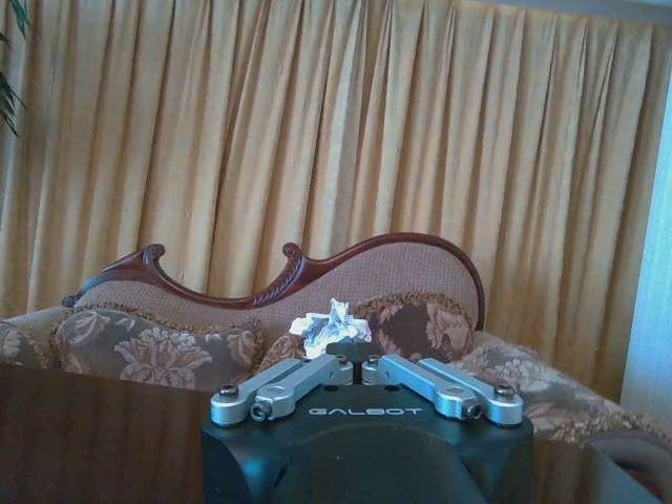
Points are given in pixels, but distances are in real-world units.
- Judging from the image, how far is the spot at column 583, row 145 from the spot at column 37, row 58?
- Approximately 2.97m.
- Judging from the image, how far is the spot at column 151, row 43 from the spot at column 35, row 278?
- Approximately 1.40m.
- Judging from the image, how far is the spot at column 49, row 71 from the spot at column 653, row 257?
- Approximately 3.08m.
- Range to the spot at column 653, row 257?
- Approximately 1.74m.
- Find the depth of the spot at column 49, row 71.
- Approximately 2.18m.
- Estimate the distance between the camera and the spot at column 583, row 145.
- Approximately 2.21m.
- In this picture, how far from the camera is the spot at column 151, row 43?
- Approximately 2.18m.
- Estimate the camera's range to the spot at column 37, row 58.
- Approximately 2.17m.
